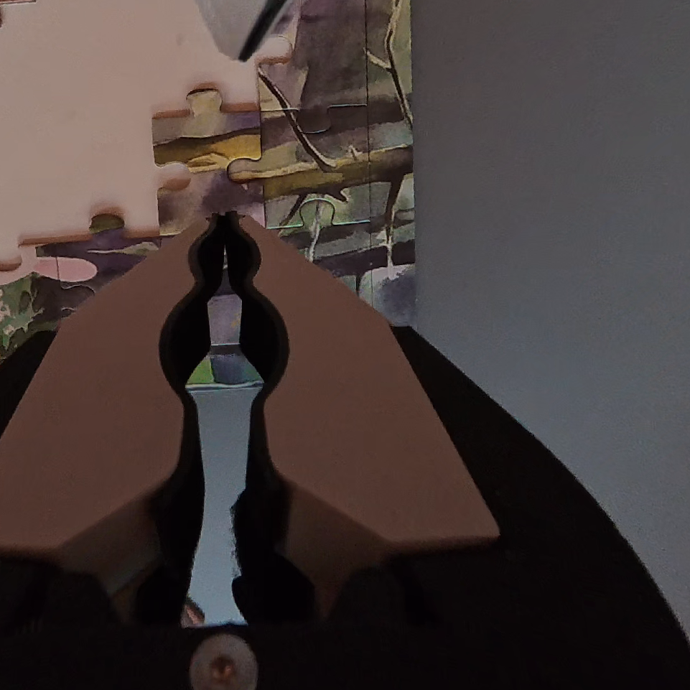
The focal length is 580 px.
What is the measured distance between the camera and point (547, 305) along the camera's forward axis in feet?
0.627

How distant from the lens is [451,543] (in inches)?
2.82

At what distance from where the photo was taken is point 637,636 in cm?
6.7

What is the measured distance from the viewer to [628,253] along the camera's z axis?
192 millimetres

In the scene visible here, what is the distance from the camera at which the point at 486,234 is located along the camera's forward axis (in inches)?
7.16

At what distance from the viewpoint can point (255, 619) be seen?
0.646 feet

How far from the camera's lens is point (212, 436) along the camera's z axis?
0.591ft

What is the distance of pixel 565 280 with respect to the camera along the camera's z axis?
190mm

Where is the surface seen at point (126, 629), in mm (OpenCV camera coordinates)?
(-21, 26, 54)

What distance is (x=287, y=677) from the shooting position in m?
0.054
